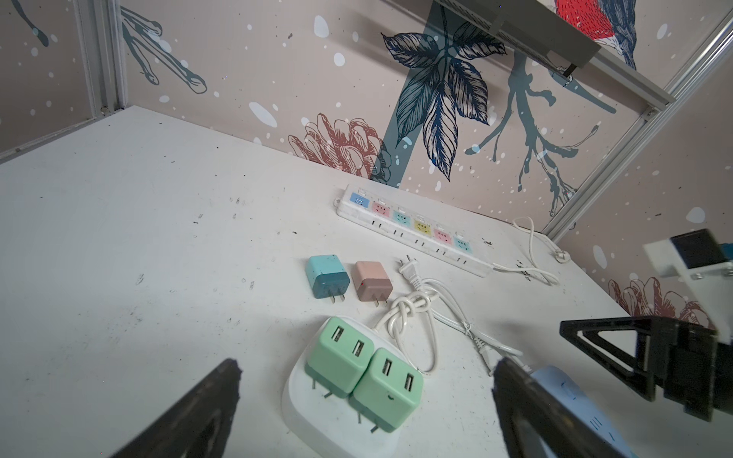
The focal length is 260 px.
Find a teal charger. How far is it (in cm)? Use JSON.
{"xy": [325, 276], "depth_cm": 30.1}
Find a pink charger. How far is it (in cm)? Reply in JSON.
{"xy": [372, 279], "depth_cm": 32.5}
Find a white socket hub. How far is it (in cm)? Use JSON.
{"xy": [295, 400], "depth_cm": 19.3}
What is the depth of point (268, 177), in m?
0.471
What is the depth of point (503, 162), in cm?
72.6
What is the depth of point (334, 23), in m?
0.507
